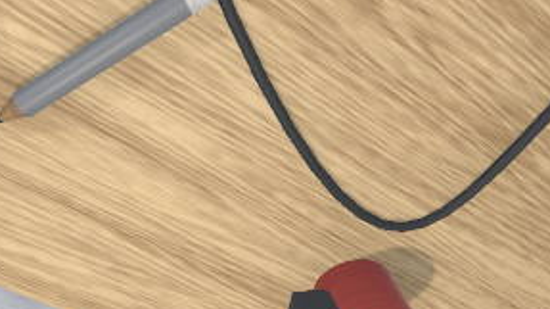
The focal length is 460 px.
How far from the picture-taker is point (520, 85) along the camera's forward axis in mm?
268

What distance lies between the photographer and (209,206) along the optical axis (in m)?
0.262

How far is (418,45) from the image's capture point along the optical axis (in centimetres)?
24.6

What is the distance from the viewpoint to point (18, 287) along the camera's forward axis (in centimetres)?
25.8

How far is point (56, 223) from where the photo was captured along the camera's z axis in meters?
0.244

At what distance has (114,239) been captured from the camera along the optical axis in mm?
257

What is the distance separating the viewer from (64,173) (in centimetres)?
23.1
